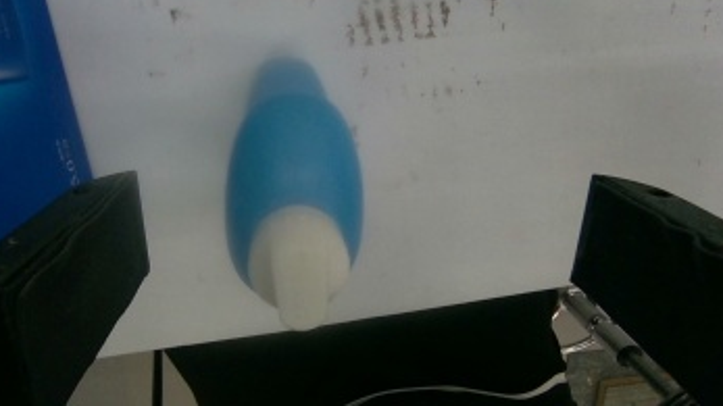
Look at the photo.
**Question:** Does the duller off-white plastic cap located at (298, 265) come in narrower than 10 mm?
(a) No (b) Yes
**Answer:** a

**Question:** In the image, is the duller off-white plastic cap located at (298, 265) up or down from the blue bottle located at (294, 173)?
(a) up (b) down
**Answer:** b

